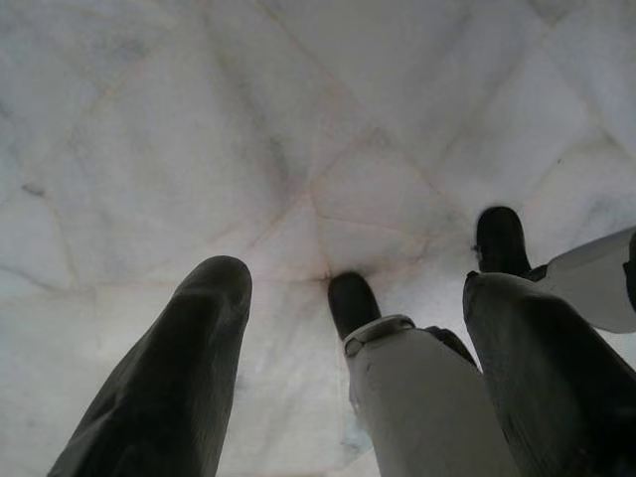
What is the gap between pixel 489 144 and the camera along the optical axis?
624 millimetres

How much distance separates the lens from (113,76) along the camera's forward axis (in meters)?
0.600

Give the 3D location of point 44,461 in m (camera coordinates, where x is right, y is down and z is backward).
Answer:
(-0.448, 0.362, -0.647)

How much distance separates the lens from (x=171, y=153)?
611mm

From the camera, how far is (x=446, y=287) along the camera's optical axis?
25.14 inches

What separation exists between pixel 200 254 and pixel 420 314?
0.361m

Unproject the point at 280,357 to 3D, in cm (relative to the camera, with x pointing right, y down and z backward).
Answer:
(-6.3, 18.9, -63.8)

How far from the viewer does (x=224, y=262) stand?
10.0 cm

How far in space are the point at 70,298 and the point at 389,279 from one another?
1.651 feet

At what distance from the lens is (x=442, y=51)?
61.1cm

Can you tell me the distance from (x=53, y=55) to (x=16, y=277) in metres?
0.346

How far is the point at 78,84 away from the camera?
0.600 m

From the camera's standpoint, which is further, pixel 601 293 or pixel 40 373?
pixel 40 373

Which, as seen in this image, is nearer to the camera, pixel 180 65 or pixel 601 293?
pixel 601 293

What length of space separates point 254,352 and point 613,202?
626 mm

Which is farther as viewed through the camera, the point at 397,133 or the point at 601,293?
the point at 397,133

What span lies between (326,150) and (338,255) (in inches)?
6.45

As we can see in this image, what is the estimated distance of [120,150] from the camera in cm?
60.9

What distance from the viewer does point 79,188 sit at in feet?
2.010

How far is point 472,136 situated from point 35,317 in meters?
0.743

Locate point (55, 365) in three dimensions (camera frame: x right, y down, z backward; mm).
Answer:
(-422, 201, -634)
